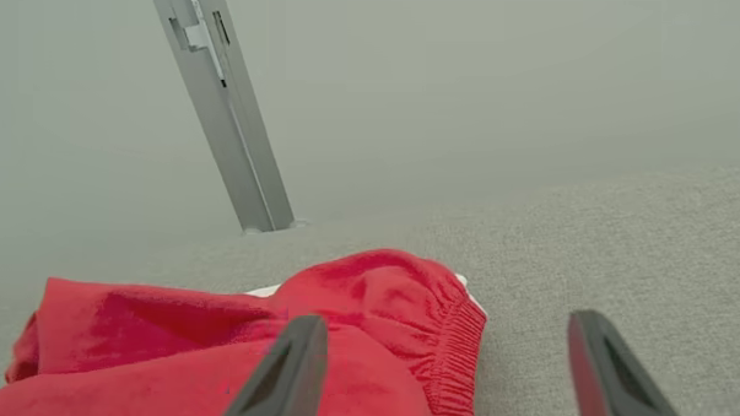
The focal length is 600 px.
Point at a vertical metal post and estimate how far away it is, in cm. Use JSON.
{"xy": [215, 63], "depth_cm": 69.6}
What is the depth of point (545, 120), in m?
0.721
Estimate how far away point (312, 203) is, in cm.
78.4
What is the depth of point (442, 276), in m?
0.273
